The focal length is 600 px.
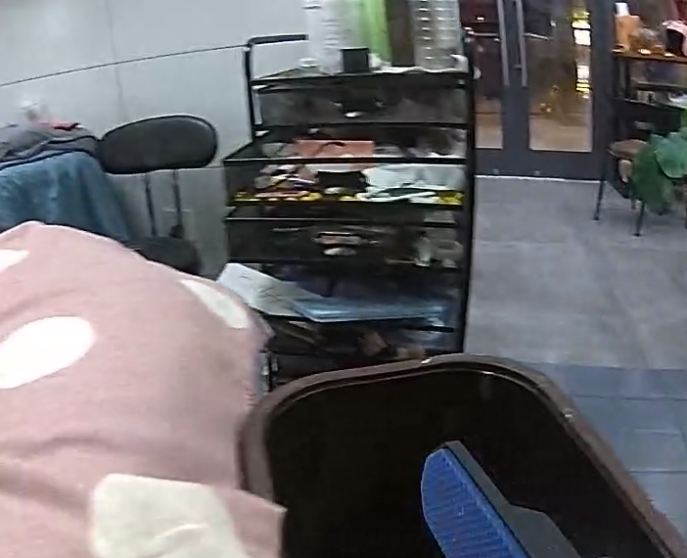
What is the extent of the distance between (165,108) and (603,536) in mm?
1411

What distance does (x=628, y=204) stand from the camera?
3649 millimetres

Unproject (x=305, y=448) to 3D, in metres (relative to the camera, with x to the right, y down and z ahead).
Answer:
(-0.023, 0.116, 0.406)

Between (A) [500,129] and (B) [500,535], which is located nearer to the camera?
(B) [500,535]

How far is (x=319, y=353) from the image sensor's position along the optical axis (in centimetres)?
84.6

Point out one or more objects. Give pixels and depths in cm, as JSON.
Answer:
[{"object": "dark brown bin", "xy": [376, 436], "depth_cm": 42.8}, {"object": "black trolley", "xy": [354, 200], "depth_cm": 76.8}]

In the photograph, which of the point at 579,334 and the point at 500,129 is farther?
the point at 500,129

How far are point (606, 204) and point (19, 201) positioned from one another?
352.4 centimetres

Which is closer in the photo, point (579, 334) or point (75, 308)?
point (75, 308)

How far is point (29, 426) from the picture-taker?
0.250 metres

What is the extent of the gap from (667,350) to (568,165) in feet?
8.447

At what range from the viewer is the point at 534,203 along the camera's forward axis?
12.151 ft

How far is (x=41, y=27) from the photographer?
1.417 meters

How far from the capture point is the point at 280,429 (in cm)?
38.1

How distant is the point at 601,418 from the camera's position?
56.50 inches

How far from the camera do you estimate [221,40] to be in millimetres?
1354

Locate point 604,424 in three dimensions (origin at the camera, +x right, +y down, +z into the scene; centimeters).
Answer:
(68.6, 35.4, 141.4)

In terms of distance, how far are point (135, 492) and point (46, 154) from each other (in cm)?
118.7
